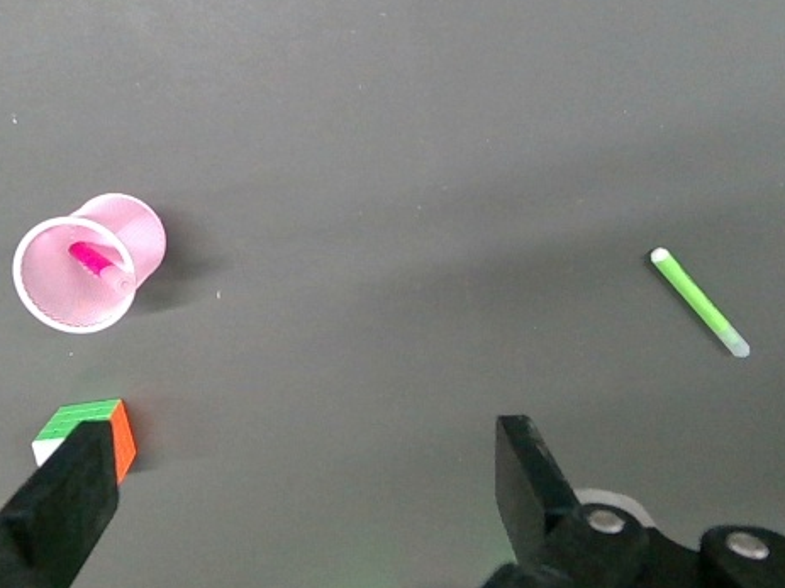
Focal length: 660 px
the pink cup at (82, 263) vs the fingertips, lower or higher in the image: Higher.
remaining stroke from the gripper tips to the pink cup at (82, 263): 38.7 cm.
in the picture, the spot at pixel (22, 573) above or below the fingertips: Below.
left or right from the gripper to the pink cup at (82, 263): Left.
